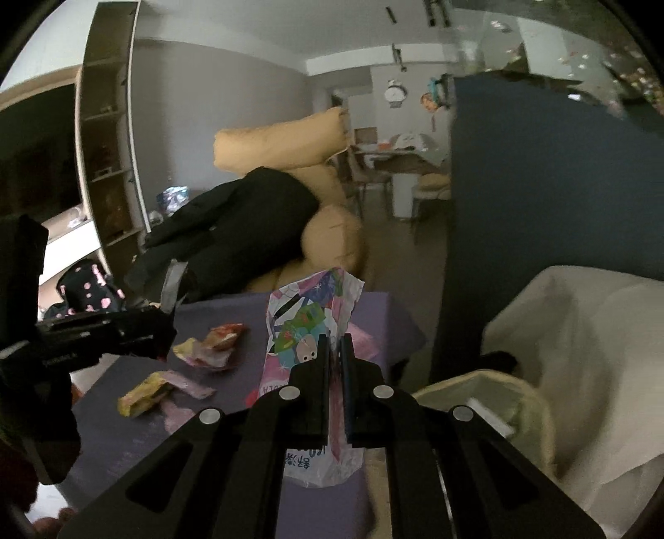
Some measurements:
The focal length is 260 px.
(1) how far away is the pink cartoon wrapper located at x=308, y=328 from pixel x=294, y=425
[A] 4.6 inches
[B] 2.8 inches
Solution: [B]
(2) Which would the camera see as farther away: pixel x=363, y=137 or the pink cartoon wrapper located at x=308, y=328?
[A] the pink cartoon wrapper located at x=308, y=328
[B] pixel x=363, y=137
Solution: [B]
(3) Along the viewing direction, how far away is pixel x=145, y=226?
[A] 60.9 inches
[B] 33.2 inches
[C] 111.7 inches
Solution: [A]
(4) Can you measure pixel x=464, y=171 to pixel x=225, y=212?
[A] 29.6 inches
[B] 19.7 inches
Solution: [A]
